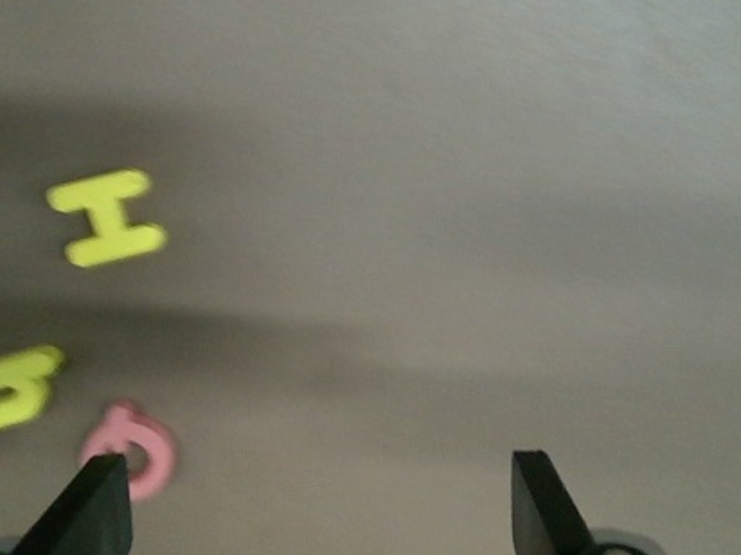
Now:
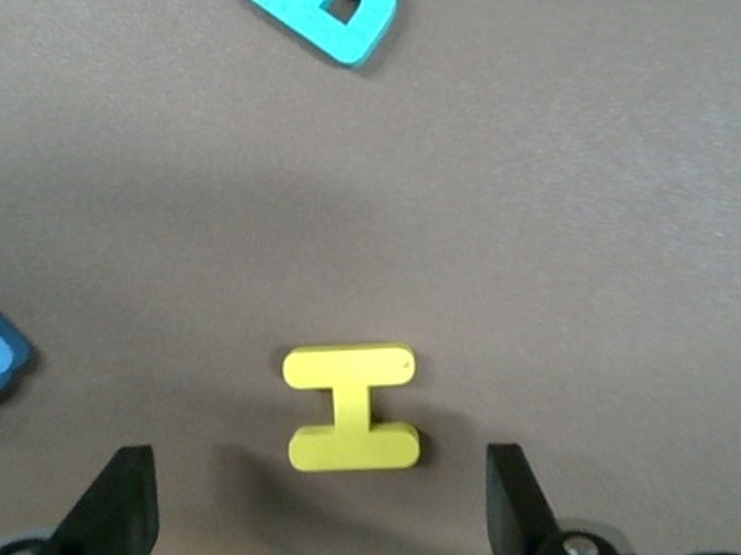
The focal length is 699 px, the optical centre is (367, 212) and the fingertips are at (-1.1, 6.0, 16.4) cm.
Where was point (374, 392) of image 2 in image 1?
[121, 202]
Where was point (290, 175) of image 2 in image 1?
[21, 68]
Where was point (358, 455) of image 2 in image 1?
[121, 248]
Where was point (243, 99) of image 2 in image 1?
out of view
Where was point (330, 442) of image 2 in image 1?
[97, 245]
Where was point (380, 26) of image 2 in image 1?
out of view
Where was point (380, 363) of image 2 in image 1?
[121, 183]
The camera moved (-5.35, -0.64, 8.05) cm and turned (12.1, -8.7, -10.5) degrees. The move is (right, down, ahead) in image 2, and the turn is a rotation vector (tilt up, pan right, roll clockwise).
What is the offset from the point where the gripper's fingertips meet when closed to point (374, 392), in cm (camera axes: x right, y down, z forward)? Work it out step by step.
Same point in image 1: (121, 202)
Lens distortion: small
Without the rotation = (121, 202) rotated by (-12.1, 8.7, 10.5) degrees = (225, 314)
Disparity in x = 225 − 374 = -149 px
Pixels from centre = 225 − 367 = -142 px
Depth = (focal length × move right − pixels from centre × move ahead) / disparity = (699 × (-5.35) − (-142) × 8.05) / (-149) = (-3739.65 − (-1143.1)) / (-149) = -2596.55 / (-149) = 17.4 cm
Right of the camera = (x − centre x) × depth / focal length = (374 − 367) × 17.4 / 699 = 0.2 cm
Down from the camera = (y − centre y) × depth / focal length = (392 − 212) × 17.4 / 699 = 4.5 cm
From the fingertips = (right, down, depth) − fingertips = (0.2, 4.5, 17.4) − (-1.1, 6.0, 16.4) = (1.3, -1.5, 1.0) cm
Is that point where the fingertips would close? maybe
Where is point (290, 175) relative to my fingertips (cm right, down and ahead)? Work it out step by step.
Same point in image 1: (21, 68)
Lens distortion: small
Without the rotation = (21, 68) rotated by (-12.1, 8.7, 10.5) degrees = (168, 175)
Disparity in x = 168 − 290 = -122 px
Pixels from centre = 168 − 367 = -199 px
Depth = (focal length × move right − pixels from centre × move ahead) / disparity = (699 × (-5.35) − (-199) × 8.05) / (-122) = (-3739.65 − (-1601.95)) / (-122) = -2137.7 / (-122) = 17.5 cm
Right of the camera = (x − centre x) × depth / focal length = (290 − 367) × 17.5 / 699 = -1.9 cm
Down from the camera = (y − centre y) × depth / focal length = (175 − 212) × 17.5 / 699 = -0.9 cm
From the fingertips = (right, down, depth) − fingertips = (-1.9, -0.9, 17.5) − (-1.1, 6.0, 16.4) = (-0.8, -6.9, 1.1) cm
Is that point where the fingertips would close? no
